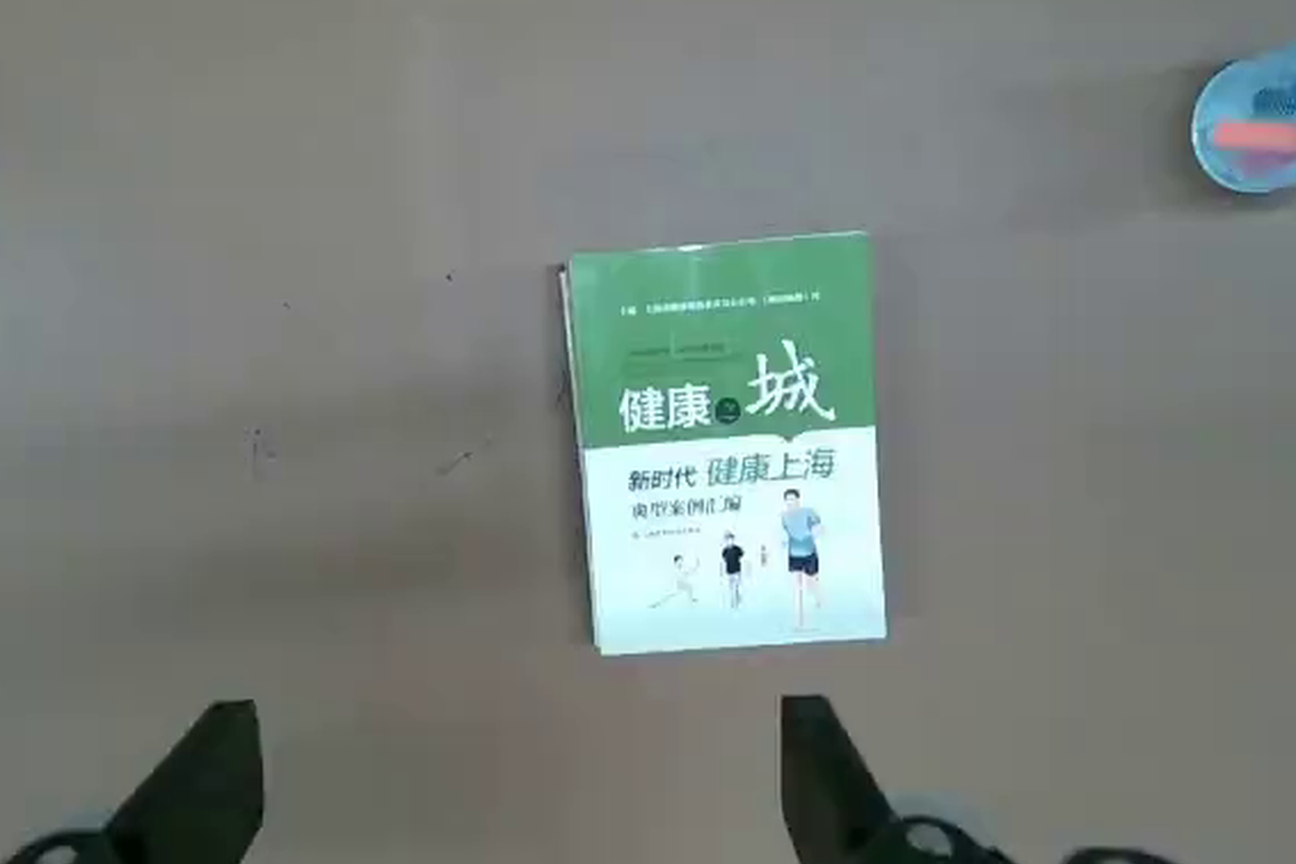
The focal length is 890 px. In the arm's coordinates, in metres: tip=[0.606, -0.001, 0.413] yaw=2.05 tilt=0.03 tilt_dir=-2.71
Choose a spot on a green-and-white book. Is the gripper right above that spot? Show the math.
Green-and-white book: pixel (732, 440)
Where the gripper would land: (564, 424)
Offset right in the picture: about 0.099 m
Offset up in the picture: about -0.005 m
Picture right, in the arm's axes = (cos(yaw), sin(yaw)) = (cos(2.05), sin(2.05)) = (-0.461, 0.887)
Picture up, in the arm's axes = (-sin(yaw), cos(yaw)) = (-0.887, -0.461)
Move = offset right * picture right + offset up * picture up = 0.099 * (-0.461, 0.887) + (-0.005) * (-0.887, -0.461) = (-0.041, 0.090) m
Goal = tip + move = (0.606, -0.001) + (-0.041, 0.090) = (0.565, 0.089) m
Length of the move = sqrt((-0.041)^2 + 0.090^2) = 0.099 m
Lined up (within 0.02 m)? 0.099 >= 0.02, so no
